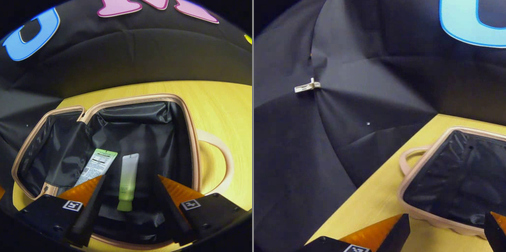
please estimate depth for the suitcase at [478, 181]
(Unit: centimeters)
26.2cm
Going by depth from the camera, is pixel [361, 106] the nearer one relative to pixel [482, 155]? (yes/no)
no
closest to cam between pixel [410, 127] and pixel [397, 155]?
pixel [397, 155]
camera to pixel [375, 156] distance pls
(Unit: centimeters)
68.3cm
I want to know how far pixel [493, 146] is from the camera. (Unit: centimeters)
32.4cm
Let me know whether pixel [346, 57] is farther from the camera than 40cm. (yes/no)
yes
